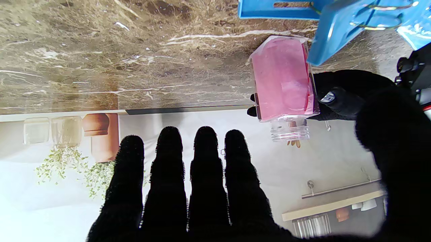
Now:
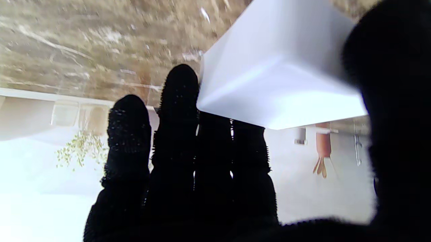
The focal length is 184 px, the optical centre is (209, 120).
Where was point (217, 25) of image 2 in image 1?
[138, 32]
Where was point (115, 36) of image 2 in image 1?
[52, 54]
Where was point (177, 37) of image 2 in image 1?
[108, 46]
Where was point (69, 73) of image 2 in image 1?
[26, 92]
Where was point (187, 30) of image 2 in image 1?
[114, 40]
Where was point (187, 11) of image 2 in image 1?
[105, 25]
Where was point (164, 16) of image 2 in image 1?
[87, 32]
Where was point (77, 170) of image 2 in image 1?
[59, 183]
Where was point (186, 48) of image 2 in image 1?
[122, 55]
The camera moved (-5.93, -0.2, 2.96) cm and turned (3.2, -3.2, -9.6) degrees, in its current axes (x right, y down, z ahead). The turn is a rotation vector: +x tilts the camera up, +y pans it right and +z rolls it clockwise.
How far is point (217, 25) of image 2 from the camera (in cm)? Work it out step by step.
Same point in image 1: (138, 32)
Lens distortion: small
With the camera's turn undone = (138, 32) rotated by (-3.2, 3.2, 9.6) degrees = (165, 36)
Disparity in x = 165 - 217 = -52 px
Pixels from centre = 165 - 209 = -44 px
Depth = (focal length × move right - pixels from centre × move ahead) / disparity = (184 × (-5.93) - (-44) × 2.96) / (-52) = (-1091.12 - (-130.24)) / (-52) = -960.88 / (-52) = 18.5 cm
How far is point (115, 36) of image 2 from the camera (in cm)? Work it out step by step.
Same point in image 1: (52, 54)
Lens distortion: small
With the camera's turn undone = (52, 54) rotated by (-3.2, 3.2, 9.6) degrees = (83, 45)
Disparity in x = 83 - 115 = -32 px
Pixels from centre = 83 - 209 = -126 px
Depth = (focal length × move right - pixels from centre × move ahead) / disparity = (184 × (-5.93) - (-126) × 2.96) / (-32) = (-1091.12 - (-372.96)) / (-32) = -718.16 / (-32) = 22.4 cm
